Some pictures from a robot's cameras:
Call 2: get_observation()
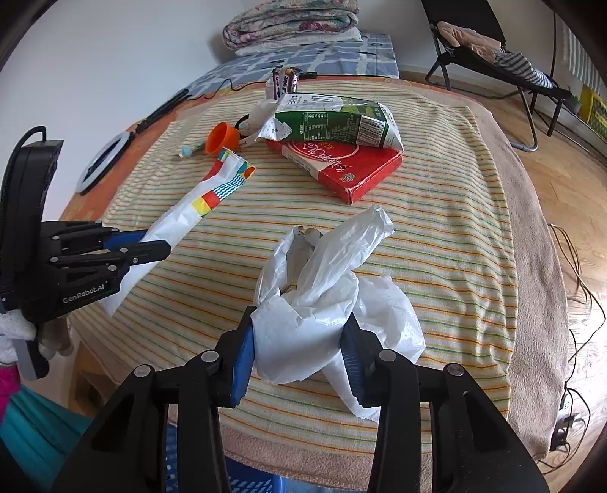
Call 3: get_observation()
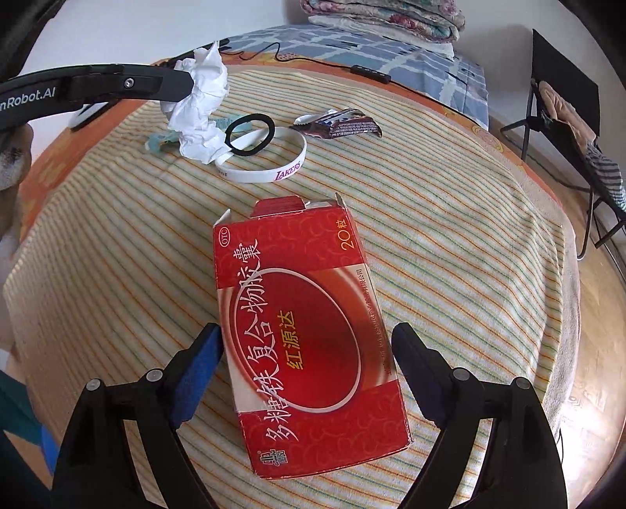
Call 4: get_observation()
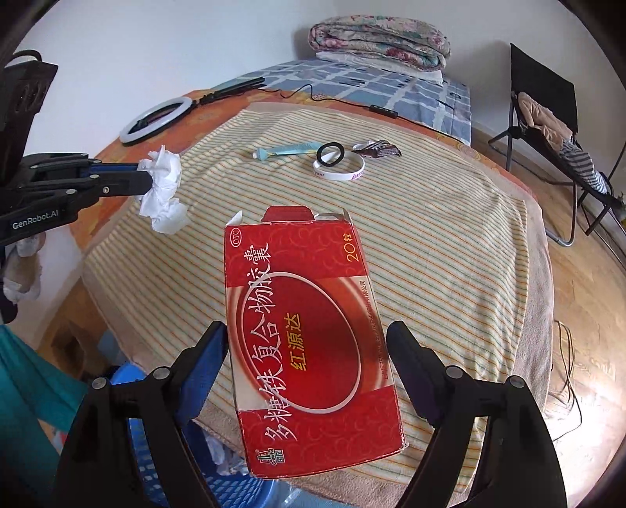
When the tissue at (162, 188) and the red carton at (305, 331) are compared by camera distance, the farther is the tissue.
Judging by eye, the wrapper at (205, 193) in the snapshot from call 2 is nineteen centimetres from the camera.
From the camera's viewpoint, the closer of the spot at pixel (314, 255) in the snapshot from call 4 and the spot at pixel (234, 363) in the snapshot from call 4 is the spot at pixel (234, 363) in the snapshot from call 4.
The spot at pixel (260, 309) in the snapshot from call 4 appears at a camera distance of eleven centimetres.
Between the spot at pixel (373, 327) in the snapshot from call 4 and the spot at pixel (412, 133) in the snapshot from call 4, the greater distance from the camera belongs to the spot at pixel (412, 133) in the snapshot from call 4.
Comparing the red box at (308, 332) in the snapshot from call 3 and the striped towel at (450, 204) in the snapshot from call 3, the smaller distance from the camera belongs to the red box.
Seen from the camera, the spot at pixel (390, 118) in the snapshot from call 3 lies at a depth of twenty-one centimetres.
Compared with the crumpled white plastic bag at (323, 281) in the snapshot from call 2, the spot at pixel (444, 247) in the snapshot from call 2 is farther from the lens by six centimetres.
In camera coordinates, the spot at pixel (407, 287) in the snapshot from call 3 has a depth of thirteen centimetres.
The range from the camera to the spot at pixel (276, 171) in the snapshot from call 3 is sixteen centimetres.
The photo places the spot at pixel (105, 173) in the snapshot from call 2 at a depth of forty-five centimetres.
